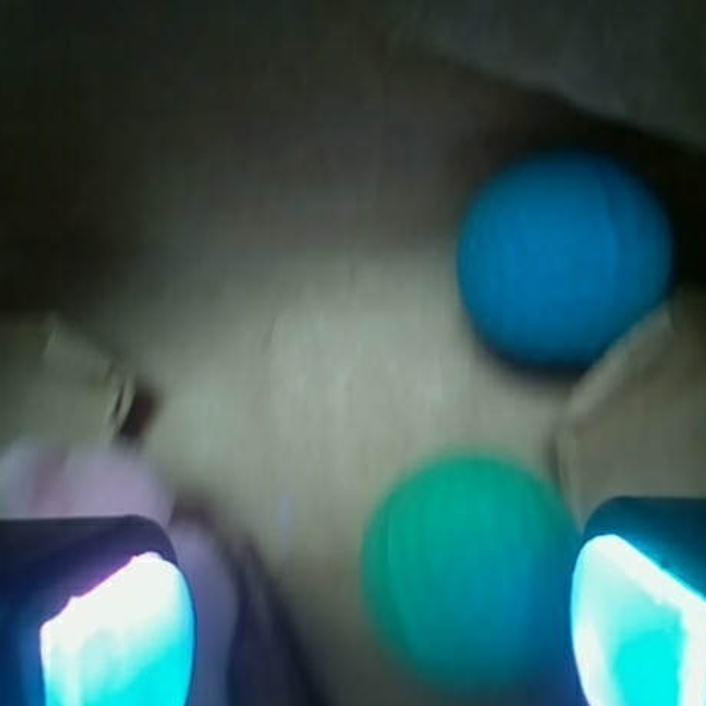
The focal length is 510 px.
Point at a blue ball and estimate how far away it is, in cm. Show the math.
Pixel: (564, 257)
Edge pixels: (477, 330), (640, 182)
Apparent size = √((640 - 477)² + (330 - 182)²) = 220 px
True size ≈ 4.2 cm
Distance from the camera = focal length × true size / apparent size = 510 × 4.2 / 220 = 9.7 cm
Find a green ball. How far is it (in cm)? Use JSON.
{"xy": [469, 569], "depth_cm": 7.6}
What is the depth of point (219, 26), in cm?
8.8
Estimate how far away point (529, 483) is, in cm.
8.5
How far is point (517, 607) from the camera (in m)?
0.075
